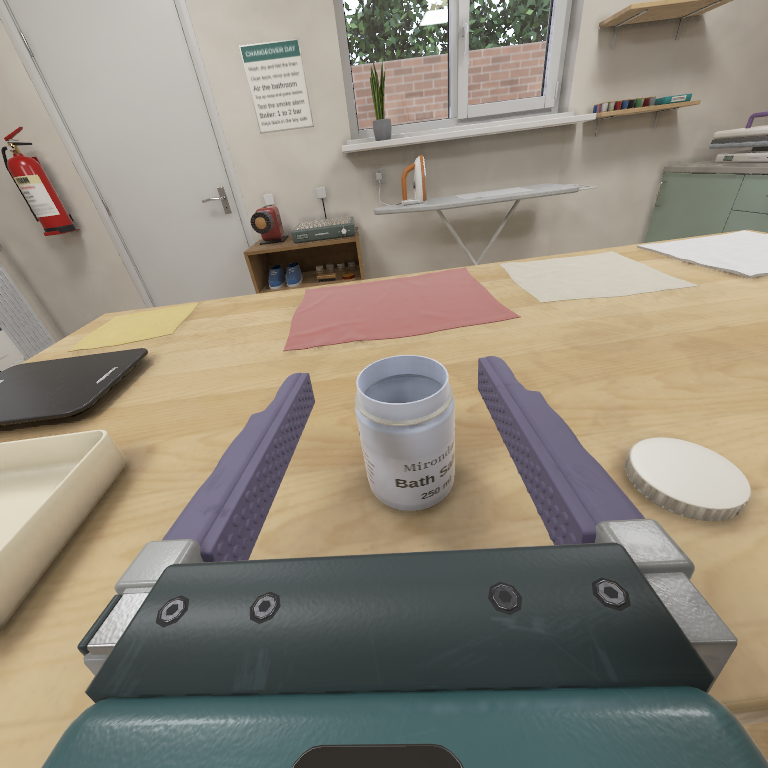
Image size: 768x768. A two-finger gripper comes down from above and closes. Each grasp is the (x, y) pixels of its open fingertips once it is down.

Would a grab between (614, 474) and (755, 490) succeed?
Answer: Yes

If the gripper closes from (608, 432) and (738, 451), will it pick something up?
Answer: No

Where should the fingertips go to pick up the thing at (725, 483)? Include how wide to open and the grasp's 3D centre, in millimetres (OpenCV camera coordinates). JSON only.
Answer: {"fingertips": [[612, 450], [767, 517]], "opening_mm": 90, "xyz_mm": [217, 70, 251]}

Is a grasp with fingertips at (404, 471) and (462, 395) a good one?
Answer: Yes

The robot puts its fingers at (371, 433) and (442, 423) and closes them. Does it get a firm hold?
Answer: No

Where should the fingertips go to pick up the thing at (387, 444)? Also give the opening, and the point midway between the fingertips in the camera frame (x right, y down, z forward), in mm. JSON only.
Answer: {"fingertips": [[346, 435], [468, 421]], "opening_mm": 84, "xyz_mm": [16, 30, 232]}

